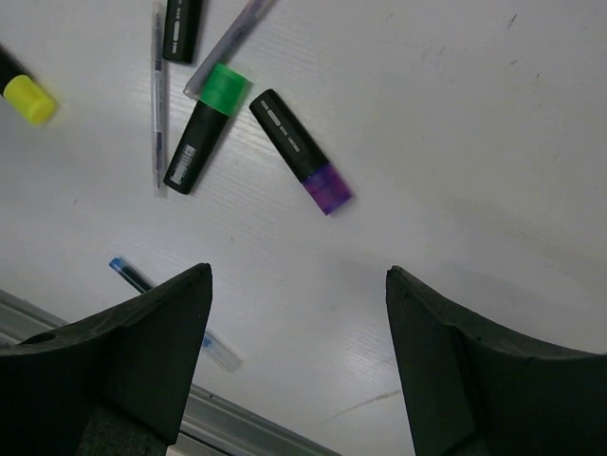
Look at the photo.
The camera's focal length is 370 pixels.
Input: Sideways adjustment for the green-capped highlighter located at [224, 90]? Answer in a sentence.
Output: Measured sideways from the fingers, the position of the green-capped highlighter located at [224, 90] is 6.2cm left.
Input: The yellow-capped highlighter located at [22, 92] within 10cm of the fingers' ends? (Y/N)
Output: N
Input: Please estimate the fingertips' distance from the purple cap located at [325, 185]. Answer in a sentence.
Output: The straight-line distance between the gripper tips and the purple cap located at [325, 185] is 14.2cm.
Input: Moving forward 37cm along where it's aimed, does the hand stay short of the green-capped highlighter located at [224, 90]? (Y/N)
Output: N
